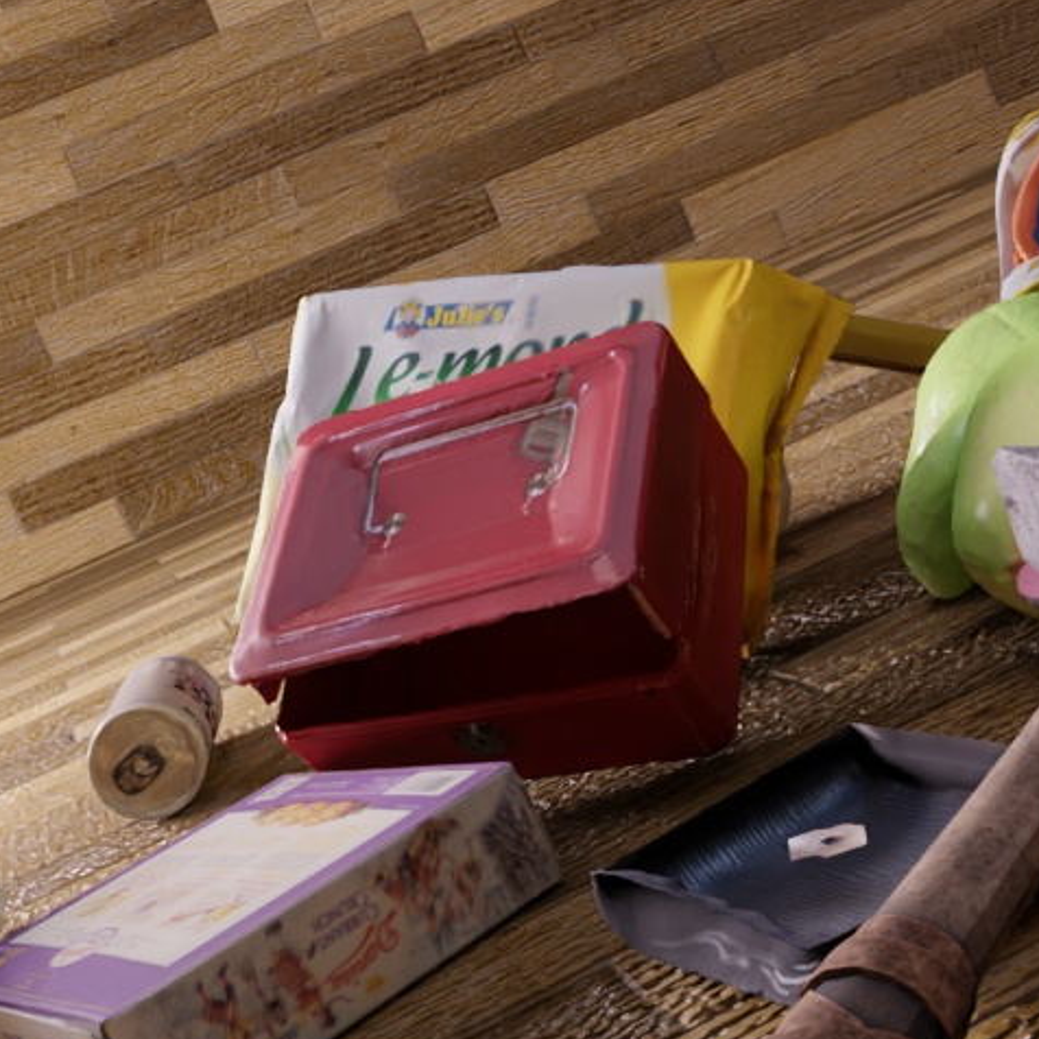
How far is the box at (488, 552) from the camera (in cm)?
68.1
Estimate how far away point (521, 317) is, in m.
0.762
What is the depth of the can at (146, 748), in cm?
96.1
